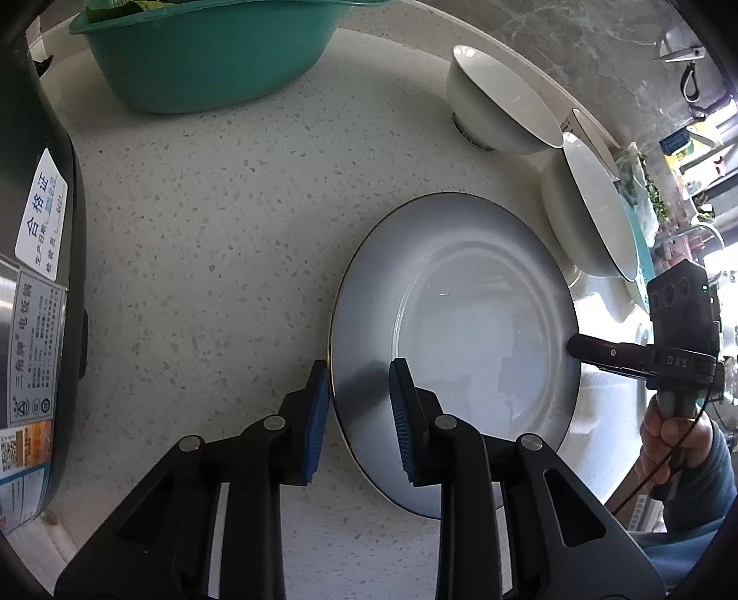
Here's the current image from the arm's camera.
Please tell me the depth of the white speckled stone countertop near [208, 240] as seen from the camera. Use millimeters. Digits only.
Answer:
133
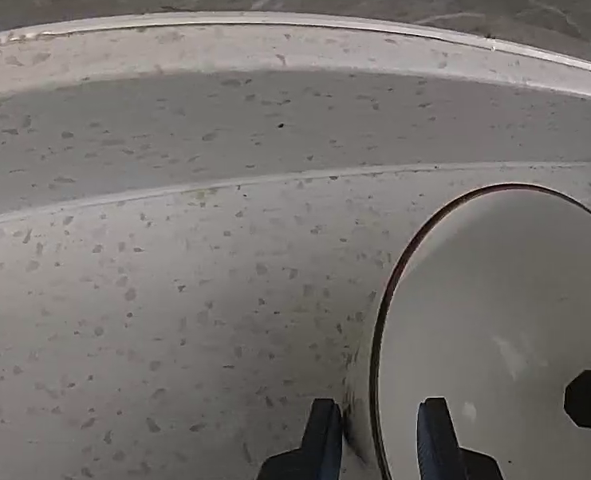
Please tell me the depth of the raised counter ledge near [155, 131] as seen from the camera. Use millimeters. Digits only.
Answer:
137
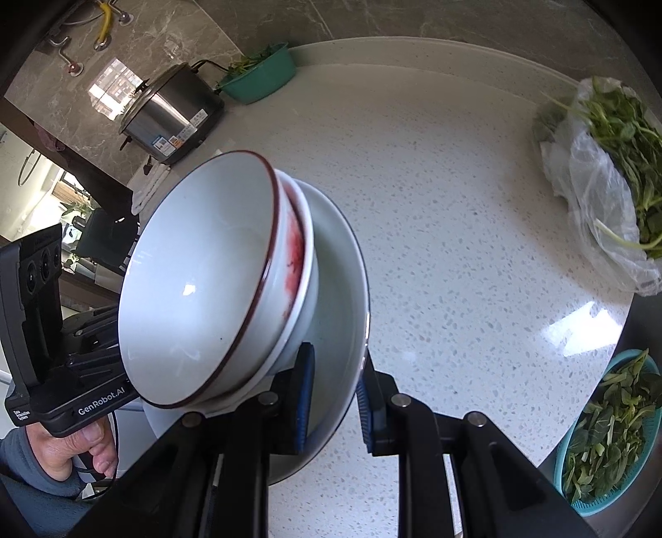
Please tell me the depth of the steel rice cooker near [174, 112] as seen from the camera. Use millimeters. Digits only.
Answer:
380
